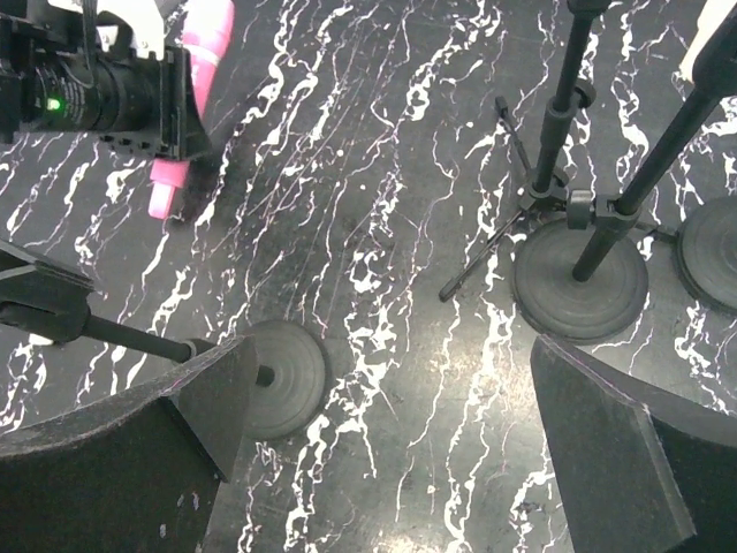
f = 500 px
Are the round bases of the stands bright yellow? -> No, the round bases of the stands are black or dark grey.
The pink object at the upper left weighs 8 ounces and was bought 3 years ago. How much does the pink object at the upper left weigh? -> The pink object weighs 8 ounces.
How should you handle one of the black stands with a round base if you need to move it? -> Grip the pole, keep it upright
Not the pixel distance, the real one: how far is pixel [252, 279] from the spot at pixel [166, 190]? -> 5.3 in
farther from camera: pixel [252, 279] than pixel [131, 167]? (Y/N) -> N
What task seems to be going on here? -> Picking up or moving an object
